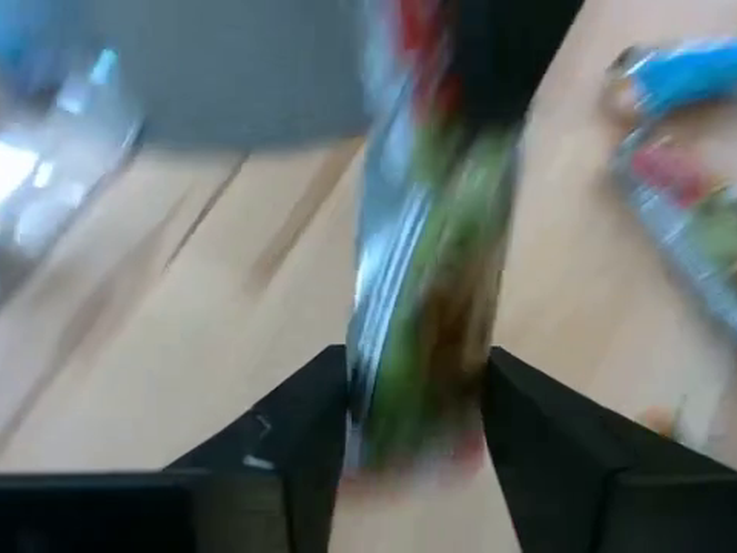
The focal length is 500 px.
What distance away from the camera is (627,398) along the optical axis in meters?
0.188

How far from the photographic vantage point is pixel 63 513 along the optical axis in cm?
3.5

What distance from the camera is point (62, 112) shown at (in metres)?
0.248

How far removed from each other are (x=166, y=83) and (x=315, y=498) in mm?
240

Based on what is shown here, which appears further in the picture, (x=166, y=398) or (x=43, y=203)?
(x=43, y=203)

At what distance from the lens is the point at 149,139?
0.786ft

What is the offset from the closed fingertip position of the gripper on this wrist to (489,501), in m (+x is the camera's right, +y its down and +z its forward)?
(0.034, 0.061, 0.069)

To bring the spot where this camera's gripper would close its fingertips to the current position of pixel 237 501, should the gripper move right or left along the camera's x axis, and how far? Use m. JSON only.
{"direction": "left", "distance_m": 0.021}

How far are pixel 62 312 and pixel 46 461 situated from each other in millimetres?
61

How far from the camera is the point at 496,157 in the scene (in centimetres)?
8.5

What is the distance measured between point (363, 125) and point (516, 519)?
19.1 cm

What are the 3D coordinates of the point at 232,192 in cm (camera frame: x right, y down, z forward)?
(-6.2, -3.8, 22.8)

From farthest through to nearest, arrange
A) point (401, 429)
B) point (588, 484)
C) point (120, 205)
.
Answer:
point (120, 205) > point (401, 429) > point (588, 484)

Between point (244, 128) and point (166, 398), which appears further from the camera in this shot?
point (244, 128)

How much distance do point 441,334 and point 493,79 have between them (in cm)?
4.5

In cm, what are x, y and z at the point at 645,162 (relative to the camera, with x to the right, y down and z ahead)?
(11.2, -4.6, 20.0)

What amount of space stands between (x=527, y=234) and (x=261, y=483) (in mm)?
185

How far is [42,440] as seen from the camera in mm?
193

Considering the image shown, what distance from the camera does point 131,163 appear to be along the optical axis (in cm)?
23.6

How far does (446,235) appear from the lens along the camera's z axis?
0.087 metres

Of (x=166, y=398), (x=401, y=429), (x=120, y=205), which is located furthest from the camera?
(x=120, y=205)

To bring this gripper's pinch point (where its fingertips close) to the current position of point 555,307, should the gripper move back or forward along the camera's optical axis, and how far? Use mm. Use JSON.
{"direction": "forward", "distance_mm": 93}

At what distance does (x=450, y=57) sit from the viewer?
0.081 meters

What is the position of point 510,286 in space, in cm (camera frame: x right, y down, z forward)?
(5.9, 0.4, 20.6)

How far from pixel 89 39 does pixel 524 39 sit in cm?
26.7

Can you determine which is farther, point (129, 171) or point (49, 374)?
point (129, 171)

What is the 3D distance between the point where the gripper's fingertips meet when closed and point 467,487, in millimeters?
94
